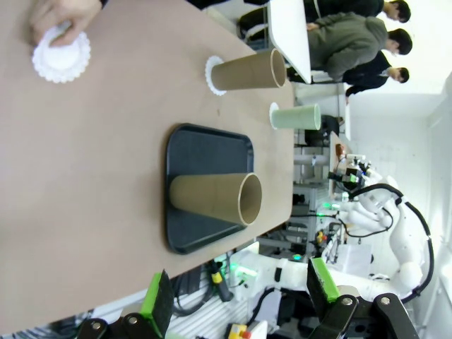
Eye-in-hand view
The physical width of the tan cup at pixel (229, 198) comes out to 7.1 cm.
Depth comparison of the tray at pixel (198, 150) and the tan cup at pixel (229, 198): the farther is the tray.
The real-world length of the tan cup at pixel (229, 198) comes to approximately 16.6 cm.
